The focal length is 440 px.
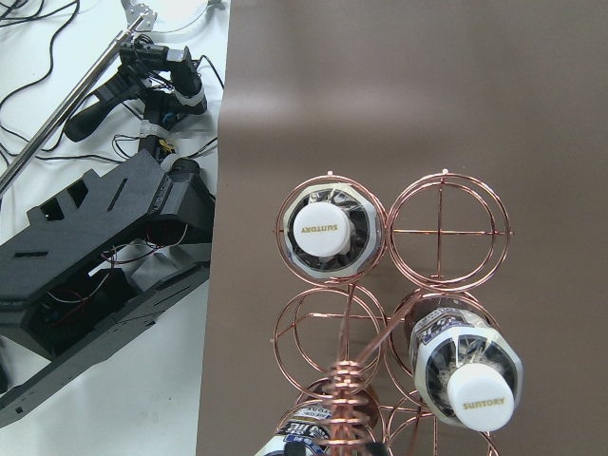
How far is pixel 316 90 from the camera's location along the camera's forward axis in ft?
1.700

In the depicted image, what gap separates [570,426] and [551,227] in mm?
206

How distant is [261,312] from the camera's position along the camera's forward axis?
1.688 feet

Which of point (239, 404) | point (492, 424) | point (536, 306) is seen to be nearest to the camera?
point (492, 424)

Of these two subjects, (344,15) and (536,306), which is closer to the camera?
(536,306)

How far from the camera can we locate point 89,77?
647 mm

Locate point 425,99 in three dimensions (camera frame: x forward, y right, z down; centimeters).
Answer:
(49.7, 13.5, -14.7)

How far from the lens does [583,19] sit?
0.471m

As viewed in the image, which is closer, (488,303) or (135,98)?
(488,303)

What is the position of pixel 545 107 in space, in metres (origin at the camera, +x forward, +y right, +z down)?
(0.474, 0.259, -0.132)

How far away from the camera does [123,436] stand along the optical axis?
0.646m

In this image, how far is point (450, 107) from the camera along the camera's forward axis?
1.612 ft

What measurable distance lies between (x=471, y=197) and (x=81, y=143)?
0.574 m

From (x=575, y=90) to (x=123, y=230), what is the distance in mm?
513

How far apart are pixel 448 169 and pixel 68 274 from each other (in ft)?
1.421

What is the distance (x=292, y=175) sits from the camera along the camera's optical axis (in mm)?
517

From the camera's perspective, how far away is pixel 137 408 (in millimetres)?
644

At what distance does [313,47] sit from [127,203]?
284 mm

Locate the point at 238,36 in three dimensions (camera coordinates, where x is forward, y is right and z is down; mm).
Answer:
(537, -80, -236)

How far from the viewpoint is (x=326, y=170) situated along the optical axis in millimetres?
511

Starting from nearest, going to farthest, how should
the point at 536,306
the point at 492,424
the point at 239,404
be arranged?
the point at 492,424 < the point at 536,306 < the point at 239,404

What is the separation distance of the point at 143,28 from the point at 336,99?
346 millimetres

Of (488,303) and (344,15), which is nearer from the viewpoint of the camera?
(488,303)
